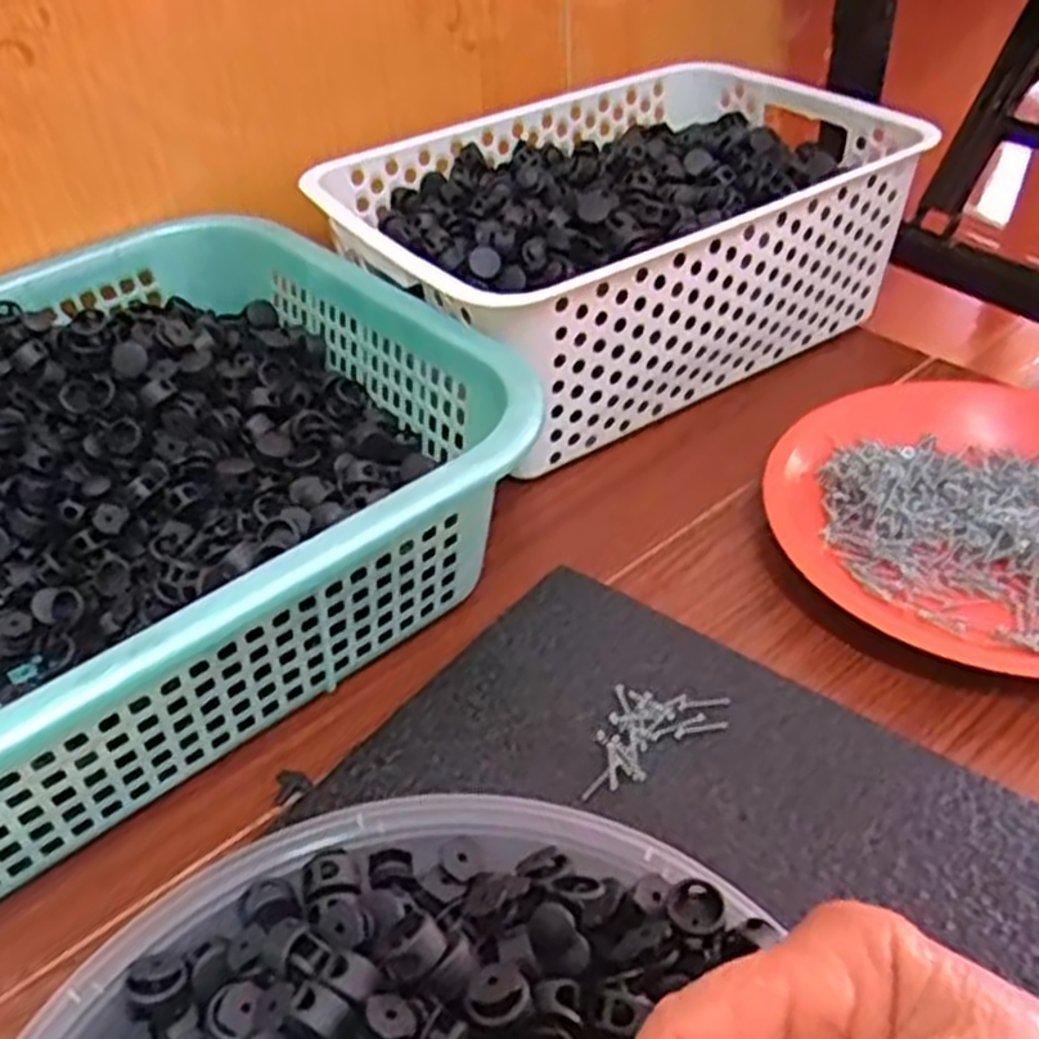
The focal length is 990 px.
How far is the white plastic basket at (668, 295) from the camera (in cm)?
56.6
